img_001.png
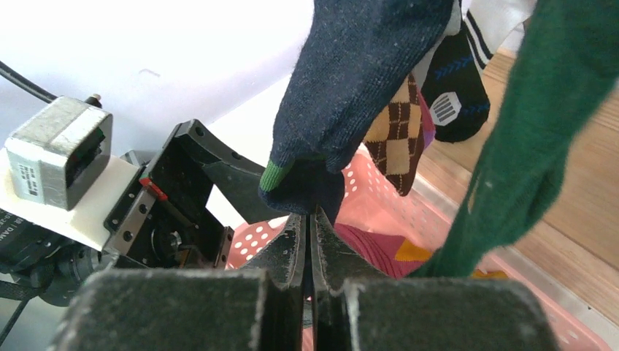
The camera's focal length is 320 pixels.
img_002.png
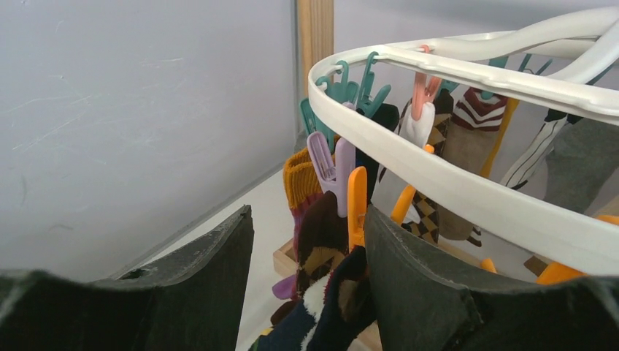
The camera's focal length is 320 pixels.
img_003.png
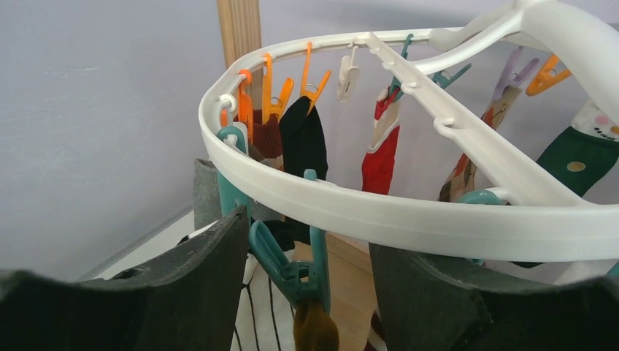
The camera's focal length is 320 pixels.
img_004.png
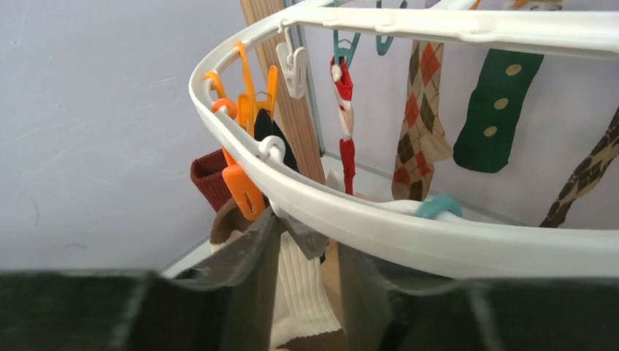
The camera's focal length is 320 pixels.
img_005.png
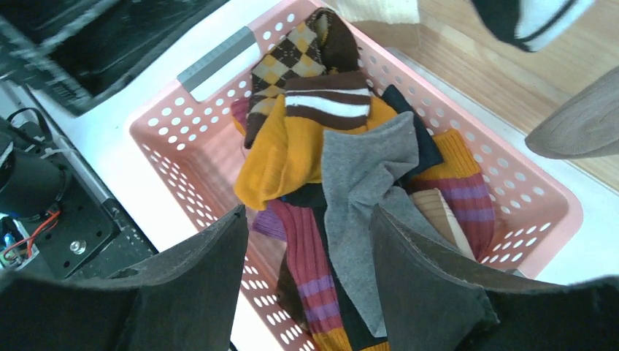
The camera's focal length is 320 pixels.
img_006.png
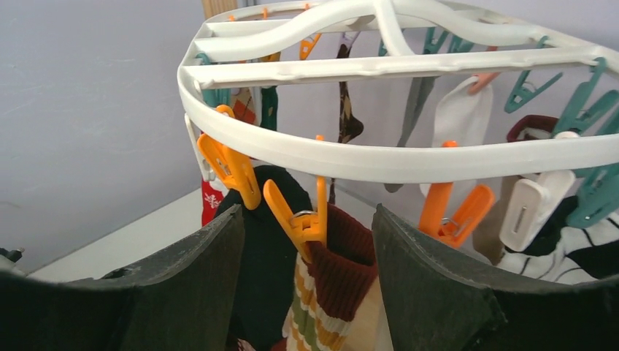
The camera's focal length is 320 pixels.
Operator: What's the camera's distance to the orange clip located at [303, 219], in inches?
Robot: 6.8 in.
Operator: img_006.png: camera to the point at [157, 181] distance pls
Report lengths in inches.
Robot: 31.5 in.
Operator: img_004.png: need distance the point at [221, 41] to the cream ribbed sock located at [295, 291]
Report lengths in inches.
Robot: 22.5 in.
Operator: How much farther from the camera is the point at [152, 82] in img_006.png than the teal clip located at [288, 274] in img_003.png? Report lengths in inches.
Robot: 21.4 in.
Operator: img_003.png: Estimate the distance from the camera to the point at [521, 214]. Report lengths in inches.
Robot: 3.5 in.
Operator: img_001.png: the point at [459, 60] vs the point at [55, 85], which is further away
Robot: The point at [55, 85].
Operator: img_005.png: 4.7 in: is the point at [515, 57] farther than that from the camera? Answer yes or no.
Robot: Yes.
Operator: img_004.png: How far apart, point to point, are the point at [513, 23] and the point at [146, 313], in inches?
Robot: 7.5 in.
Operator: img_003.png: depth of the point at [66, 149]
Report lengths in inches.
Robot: 20.3 in.
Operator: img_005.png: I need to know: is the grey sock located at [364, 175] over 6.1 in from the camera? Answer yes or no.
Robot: Yes.
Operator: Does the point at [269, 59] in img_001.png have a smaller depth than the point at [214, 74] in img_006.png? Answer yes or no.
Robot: No.
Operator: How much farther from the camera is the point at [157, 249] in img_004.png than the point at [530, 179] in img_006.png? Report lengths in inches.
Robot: 20.9 in.
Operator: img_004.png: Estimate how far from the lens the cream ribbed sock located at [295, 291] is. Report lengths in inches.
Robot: 9.4 in.
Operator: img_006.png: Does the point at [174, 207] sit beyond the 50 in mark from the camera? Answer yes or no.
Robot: No.
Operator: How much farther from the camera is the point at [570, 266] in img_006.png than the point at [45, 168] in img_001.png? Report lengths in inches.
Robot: 3.8 in.
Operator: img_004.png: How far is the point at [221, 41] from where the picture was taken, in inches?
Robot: 25.4 in.
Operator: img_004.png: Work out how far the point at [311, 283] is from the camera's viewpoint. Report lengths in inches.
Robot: 9.4 in.
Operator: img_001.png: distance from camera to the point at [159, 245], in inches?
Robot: 7.6 in.
